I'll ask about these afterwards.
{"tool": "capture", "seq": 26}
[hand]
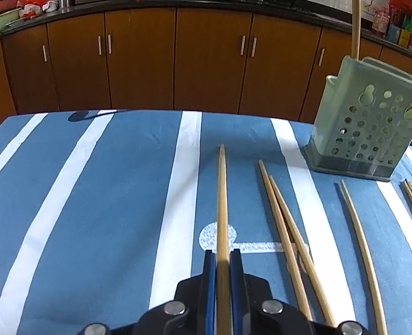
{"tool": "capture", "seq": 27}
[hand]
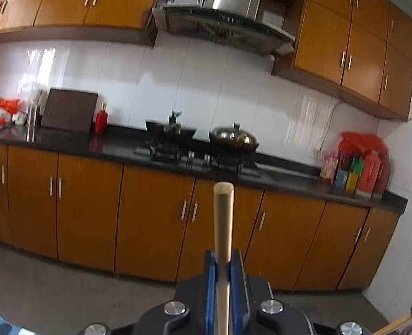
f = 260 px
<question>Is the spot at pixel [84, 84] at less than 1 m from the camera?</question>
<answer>No.</answer>
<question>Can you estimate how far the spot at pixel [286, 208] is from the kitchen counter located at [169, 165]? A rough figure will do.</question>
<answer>0.69 m.</answer>
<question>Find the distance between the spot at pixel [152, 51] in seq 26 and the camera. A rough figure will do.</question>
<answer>1.25 m.</answer>
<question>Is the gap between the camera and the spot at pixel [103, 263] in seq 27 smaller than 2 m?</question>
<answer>Yes.</answer>
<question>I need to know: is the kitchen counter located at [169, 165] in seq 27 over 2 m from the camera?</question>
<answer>No.</answer>
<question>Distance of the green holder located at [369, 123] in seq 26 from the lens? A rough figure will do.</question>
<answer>0.24 m.</answer>
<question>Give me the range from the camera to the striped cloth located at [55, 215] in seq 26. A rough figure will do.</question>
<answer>0.22 m.</answer>
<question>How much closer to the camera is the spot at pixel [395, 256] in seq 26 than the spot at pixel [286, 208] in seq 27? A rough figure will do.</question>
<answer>1.19 m.</answer>
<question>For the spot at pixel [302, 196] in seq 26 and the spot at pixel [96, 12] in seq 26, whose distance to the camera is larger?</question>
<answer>The spot at pixel [96, 12] in seq 26.</answer>
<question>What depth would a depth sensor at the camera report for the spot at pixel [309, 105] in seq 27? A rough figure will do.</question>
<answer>1.86 m.</answer>
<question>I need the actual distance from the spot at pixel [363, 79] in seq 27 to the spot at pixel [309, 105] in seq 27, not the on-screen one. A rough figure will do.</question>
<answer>0.49 m.</answer>
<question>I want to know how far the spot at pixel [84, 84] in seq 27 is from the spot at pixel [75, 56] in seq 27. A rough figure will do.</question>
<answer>0.25 m.</answer>
